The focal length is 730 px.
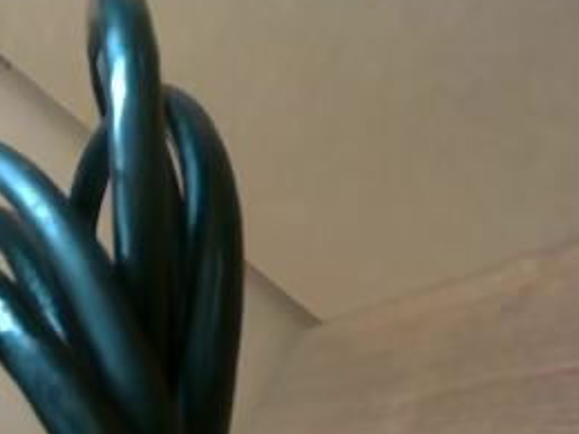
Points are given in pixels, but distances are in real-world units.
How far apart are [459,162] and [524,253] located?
135 millimetres

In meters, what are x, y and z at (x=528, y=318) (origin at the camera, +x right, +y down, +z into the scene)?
(0.229, 0.099, 0.732)

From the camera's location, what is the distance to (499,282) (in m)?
0.818

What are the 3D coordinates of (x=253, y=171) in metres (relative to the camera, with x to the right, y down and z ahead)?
(-0.049, -0.059, 0.936)

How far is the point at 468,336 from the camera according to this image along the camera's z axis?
797 millimetres

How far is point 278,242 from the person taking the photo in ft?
3.415

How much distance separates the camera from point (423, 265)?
2.984ft

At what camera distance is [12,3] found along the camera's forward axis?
3.021 feet

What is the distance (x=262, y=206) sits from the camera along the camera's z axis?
0.991 m

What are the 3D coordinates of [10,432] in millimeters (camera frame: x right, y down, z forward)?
(-375, 290, 933)

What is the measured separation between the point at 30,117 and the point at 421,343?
68.6 centimetres

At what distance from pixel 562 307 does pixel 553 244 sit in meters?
0.098

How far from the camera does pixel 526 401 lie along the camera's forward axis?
65.2 centimetres

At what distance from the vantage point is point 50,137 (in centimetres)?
111.7

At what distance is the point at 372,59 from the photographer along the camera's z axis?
2.334ft
